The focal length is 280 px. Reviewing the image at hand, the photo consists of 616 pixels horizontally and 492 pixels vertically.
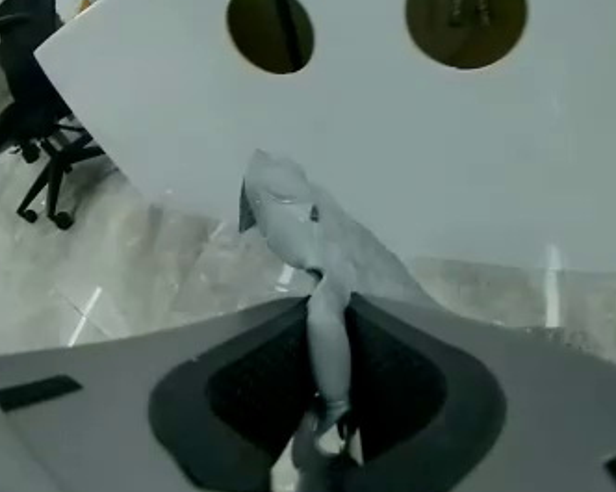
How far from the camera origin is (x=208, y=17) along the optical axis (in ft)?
0.785

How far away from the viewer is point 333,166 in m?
0.395

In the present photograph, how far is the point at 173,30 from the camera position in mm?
268

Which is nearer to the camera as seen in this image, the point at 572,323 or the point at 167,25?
the point at 167,25

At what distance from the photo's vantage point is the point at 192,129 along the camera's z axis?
0.438 meters

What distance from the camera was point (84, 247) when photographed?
34.30 inches

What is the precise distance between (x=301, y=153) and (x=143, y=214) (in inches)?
28.14

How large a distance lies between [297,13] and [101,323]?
2.812 ft

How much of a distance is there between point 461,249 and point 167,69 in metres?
0.573

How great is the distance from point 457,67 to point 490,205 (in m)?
0.219

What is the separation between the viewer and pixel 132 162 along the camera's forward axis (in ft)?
2.182

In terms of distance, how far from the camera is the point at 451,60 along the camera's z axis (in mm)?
198

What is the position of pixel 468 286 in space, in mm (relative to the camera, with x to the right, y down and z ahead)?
(296, 89, 492)

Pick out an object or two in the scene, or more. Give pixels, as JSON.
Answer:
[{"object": "bath mat", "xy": [312, 242]}, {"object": "bathtub", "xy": [607, 97]}]

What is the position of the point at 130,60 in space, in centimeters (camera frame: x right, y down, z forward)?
(-29.3, -27.2, 34.0)

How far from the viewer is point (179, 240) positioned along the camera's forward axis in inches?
30.10

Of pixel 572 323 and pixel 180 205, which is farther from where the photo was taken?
pixel 180 205

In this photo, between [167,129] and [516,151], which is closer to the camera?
[516,151]
